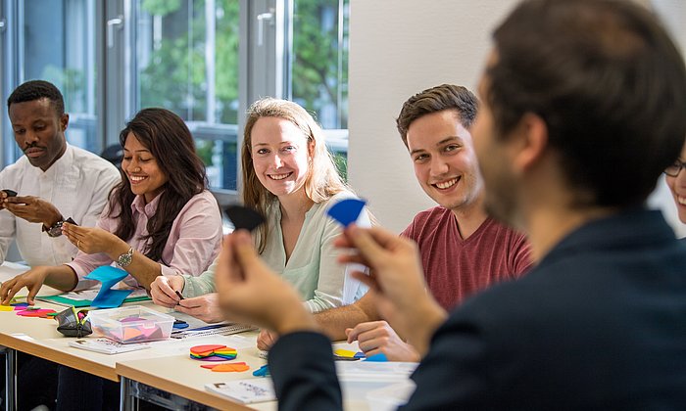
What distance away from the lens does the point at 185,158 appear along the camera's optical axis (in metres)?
3.33

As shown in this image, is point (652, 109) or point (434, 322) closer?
point (652, 109)

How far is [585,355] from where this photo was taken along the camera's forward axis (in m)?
0.84

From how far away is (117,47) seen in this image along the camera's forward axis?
5.52 meters

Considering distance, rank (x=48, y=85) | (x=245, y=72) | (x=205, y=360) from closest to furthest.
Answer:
(x=205, y=360), (x=48, y=85), (x=245, y=72)

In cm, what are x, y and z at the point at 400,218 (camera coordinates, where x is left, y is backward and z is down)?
(-22, -343, 5)

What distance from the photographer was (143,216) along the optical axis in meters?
3.35

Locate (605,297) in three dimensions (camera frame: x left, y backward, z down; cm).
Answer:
(-25, -86, 9)

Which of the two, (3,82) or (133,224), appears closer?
(133,224)

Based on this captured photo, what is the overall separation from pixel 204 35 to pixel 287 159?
2.37 metres

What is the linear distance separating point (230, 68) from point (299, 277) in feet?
7.63

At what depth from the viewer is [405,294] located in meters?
1.07

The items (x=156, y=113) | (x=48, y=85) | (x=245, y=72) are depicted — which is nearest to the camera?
(x=156, y=113)

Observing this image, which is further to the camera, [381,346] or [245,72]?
[245,72]

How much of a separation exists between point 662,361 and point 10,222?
3528 mm

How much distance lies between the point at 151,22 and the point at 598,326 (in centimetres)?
485

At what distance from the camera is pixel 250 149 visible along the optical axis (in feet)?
9.90

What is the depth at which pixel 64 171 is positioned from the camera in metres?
3.88

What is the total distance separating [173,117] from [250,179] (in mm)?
527

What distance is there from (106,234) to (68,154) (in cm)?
103

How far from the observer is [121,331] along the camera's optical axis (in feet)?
7.93

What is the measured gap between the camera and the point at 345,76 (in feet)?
14.4

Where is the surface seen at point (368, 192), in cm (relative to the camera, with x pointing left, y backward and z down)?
(-10, -354, -5)
